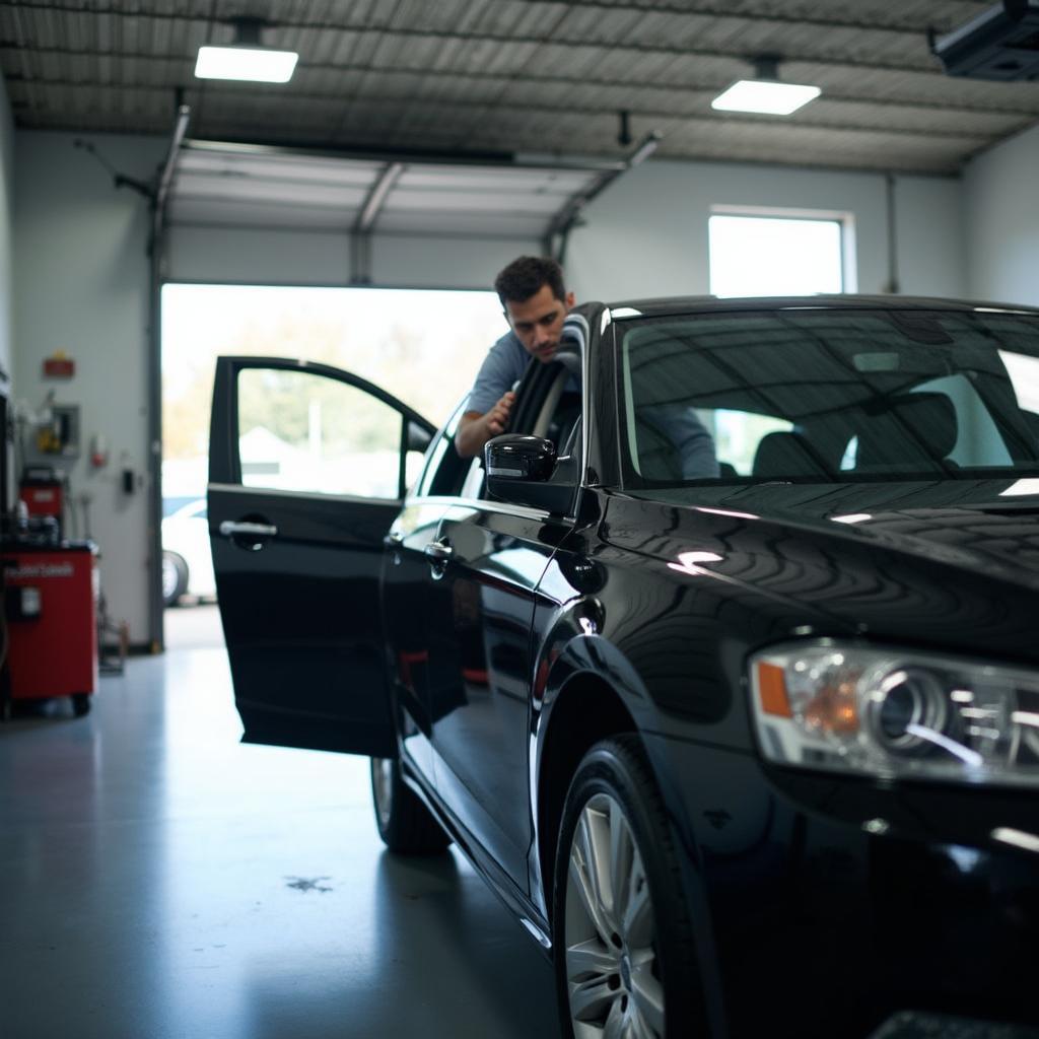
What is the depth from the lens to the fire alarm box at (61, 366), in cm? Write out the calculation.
Edges: (41, 366), (76, 366)
Real span across the view ≈ 28.3 cm
Span in pixels = 76 − 41 = 35 px
Focal length ≈ 1300 px
Distance = focal length × real span ÷ span in pixels = 1300 × 28.3 ÷ 35 = 1051.1 cm
